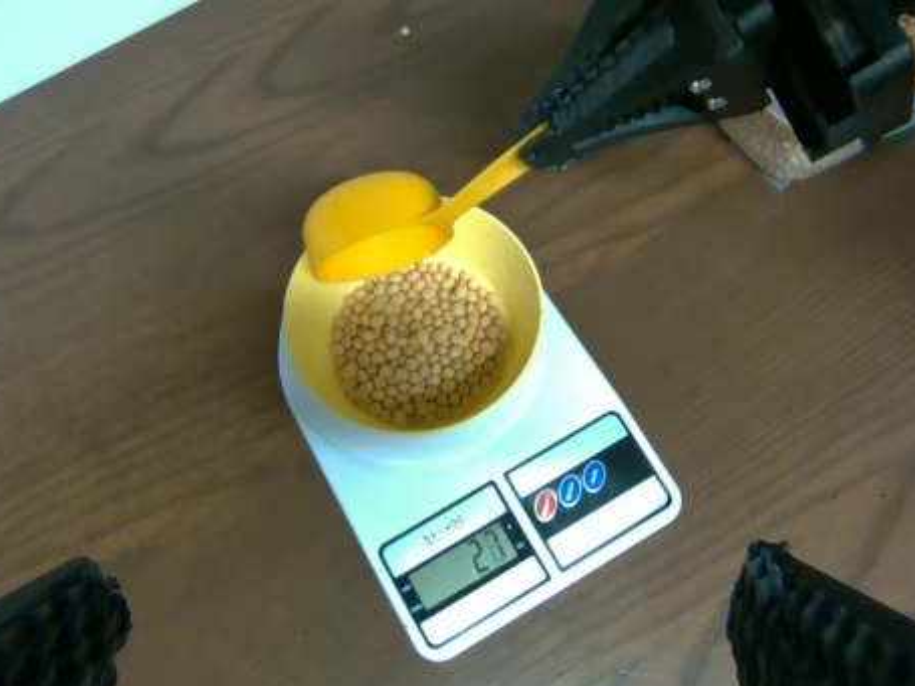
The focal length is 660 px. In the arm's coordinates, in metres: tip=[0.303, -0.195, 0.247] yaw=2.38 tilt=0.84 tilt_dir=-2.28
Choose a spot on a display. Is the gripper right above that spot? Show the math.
Display: at (483, 554)
Where the gripper would land: (454, 618)
Error right in the image ≈ 0.015 m
Error up in the image ≈ 0.029 m
Image right, in the arm's axes = (cos(yaw), sin(yaw)) = (cos(2.38), sin(2.38)) = (-0.724, 0.690)
Image up, in the arm's axes = (-sin(yaw), cos(yaw)) = (-0.690, -0.724)
Move = error right * image right + error up * image up = 0.015 * (-0.724, 0.690) + 0.029 * (-0.690, -0.724) = (-0.031, -0.011) m
Target = tip + move = (0.303, -0.195) + (-0.031, -0.011) = (0.272, -0.206) m
Length of the move = sqrt((-0.031)^2 + (-0.011)^2) = 0.033 m
Lined up (within 0.02 m)? 0.033 >= 0.02, so no
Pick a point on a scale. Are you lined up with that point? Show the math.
Scale: at (495, 505)
Where the gripper would land: (454, 618)
Error right in the image ≈ 0.022 m
Error up in the image ≈ 0.053 m
Image right, in the arm's axes = (cos(yaw), sin(yaw)) = (cos(2.38), sin(2.38)) = (-0.724, 0.690)
Image up, in the arm's axes = (-sin(yaw), cos(yaw)) = (-0.690, -0.724)
Move = error right * image right + error up * image up = 0.022 * (-0.724, 0.690) + 0.053 * (-0.690, -0.724) = (-0.052, -0.023) m
Target = tip + move = (0.303, -0.195) + (-0.052, -0.023) = (0.251, -0.218) m
Length of the move = sqrt((-0.052)^2 + (-0.023)^2) = 0.057 m
Lined up (within 0.02 m)? 0.057 >= 0.02, so no
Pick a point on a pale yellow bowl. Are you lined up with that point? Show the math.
Pale yellow bowl: at (487, 252)
Where the gripper would land: (454, 618)
Error right in the image ≈ 0.020 m
Error up in the image ≈ 0.169 m
Image right, in the arm's axes = (cos(yaw), sin(yaw)) = (cos(2.38), sin(2.38)) = (-0.724, 0.690)
Image up, in the arm's axes = (-sin(yaw), cos(yaw)) = (-0.690, -0.724)
Move = error right * image right + error up * image up = 0.020 * (-0.724, 0.690) + 0.169 * (-0.690, -0.724) = (-0.131, -0.109) m
Target = tip + move = (0.303, -0.195) + (-0.131, -0.109) = (0.172, -0.304) m
Length of the move = sqrt((-0.131)^2 + (-0.109)^2) = 0.170 m
Lined up (within 0.02 m)? 0.170 >= 0.02, so no
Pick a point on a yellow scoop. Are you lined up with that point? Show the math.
Yellow scoop: at (379, 220)
Where the gripper would land: (454, 618)
Error right in the image ≈ -0.026 m
Error up in the image ≈ 0.145 m
Image right, in the arm's axes = (cos(yaw), sin(yaw)) = (cos(2.38), sin(2.38)) = (-0.724, 0.690)
Image up, in the arm's axes = (-sin(yaw), cos(yaw)) = (-0.690, -0.724)
Move = error right * image right + error up * image up = -0.026 * (-0.724, 0.690) + 0.145 * (-0.690, -0.724) = (-0.081, -0.123) m
Target = tip + move = (0.303, -0.195) + (-0.081, -0.123) = (0.222, -0.318) m
Length of the move = sqrt((-0.081)^2 + (-0.123)^2) = 0.147 m
Lined up (within 0.02 m)? 0.147 >= 0.02, so no
